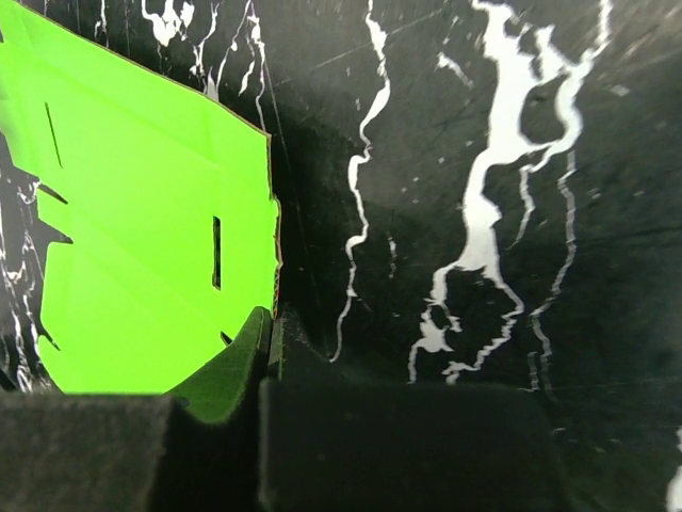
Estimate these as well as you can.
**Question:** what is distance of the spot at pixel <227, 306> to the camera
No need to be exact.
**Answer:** ~18 cm

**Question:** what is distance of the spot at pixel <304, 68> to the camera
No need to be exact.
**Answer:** ~14 cm

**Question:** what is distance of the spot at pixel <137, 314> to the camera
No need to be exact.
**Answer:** ~23 cm

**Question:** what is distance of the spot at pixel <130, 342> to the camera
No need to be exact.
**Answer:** ~24 cm

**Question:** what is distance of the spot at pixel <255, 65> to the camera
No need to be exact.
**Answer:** ~15 cm

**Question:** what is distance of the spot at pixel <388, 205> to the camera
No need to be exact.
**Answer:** ~13 cm

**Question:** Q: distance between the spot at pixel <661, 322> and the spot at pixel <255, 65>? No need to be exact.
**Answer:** ~13 cm

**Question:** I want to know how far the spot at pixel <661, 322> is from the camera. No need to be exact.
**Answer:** ~10 cm

